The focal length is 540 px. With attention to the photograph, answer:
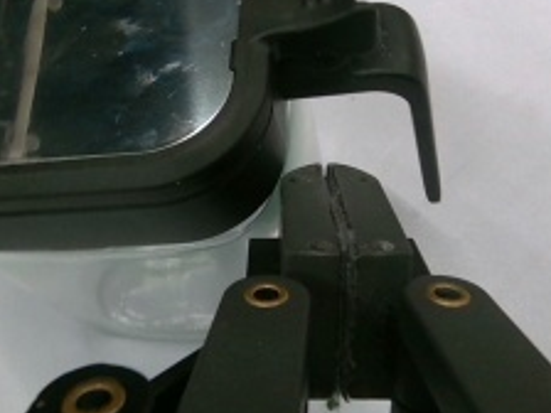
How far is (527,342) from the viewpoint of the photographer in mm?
63

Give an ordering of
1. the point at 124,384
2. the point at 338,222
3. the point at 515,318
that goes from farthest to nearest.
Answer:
the point at 515,318 > the point at 338,222 > the point at 124,384

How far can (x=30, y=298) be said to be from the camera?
0.549ft

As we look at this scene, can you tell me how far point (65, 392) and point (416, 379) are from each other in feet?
0.14

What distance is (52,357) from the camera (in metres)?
0.16

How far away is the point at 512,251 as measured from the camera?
0.488ft

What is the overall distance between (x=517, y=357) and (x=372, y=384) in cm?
2.5

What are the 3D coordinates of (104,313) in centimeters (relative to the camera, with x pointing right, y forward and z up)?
(-4.9, 15.7, -3.1)

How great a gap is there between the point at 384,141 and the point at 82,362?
113mm

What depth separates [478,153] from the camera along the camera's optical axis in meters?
0.17

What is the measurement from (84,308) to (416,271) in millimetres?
111

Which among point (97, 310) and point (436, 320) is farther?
point (97, 310)

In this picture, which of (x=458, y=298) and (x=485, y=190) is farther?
(x=485, y=190)

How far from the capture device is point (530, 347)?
0.202ft

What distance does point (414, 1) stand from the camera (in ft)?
0.66

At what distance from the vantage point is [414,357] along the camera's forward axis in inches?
2.69

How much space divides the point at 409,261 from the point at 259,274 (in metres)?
0.02

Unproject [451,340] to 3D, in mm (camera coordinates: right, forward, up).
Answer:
(21, 63, -16)

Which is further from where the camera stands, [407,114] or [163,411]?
[407,114]

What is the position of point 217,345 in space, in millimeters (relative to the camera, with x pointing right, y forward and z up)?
(-7, 63, -16)

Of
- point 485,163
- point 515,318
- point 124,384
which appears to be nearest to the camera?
point 124,384

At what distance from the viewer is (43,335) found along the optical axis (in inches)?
6.34

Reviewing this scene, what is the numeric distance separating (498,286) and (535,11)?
108mm
